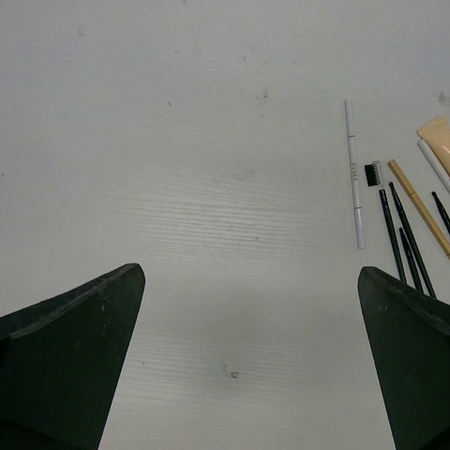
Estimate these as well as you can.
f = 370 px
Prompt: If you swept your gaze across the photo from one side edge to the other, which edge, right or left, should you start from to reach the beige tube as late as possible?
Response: left

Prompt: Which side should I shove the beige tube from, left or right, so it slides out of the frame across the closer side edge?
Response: left

